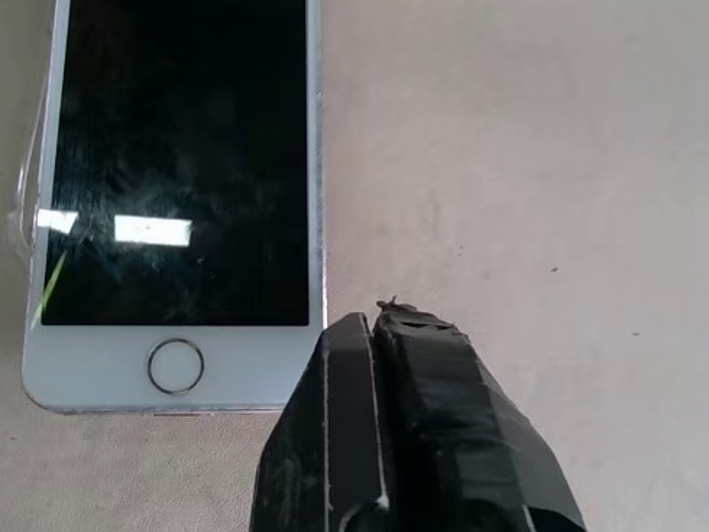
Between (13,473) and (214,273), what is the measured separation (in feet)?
0.195

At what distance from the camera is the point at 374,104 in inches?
5.86

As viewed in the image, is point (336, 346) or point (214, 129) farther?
point (214, 129)

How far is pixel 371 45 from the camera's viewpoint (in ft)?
0.502

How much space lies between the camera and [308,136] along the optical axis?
0.410 feet

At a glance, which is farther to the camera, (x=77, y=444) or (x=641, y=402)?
(x=641, y=402)

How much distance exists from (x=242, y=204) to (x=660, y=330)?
112mm

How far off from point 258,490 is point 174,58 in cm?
9.7

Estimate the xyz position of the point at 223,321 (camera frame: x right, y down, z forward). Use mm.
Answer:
(-26, 11, 112)

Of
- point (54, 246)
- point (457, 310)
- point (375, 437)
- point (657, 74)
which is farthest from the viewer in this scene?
point (657, 74)

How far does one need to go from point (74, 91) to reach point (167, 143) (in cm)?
2.2

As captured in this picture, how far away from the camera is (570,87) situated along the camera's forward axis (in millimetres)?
164

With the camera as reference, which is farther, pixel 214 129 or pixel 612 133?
pixel 612 133

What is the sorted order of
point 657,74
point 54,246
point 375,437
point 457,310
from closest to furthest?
point 375,437 → point 54,246 → point 457,310 → point 657,74

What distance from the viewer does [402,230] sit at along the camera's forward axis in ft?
0.466

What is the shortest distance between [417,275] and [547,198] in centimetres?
4.3

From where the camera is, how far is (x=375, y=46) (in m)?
0.153

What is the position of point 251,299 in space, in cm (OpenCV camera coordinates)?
(-2.1, 0.7, 11.4)

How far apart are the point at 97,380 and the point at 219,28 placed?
80mm

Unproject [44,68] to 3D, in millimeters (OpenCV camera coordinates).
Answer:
(-74, -47, 131)

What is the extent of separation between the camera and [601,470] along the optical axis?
139mm

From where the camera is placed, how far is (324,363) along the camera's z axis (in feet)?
0.244

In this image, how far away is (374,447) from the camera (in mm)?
62
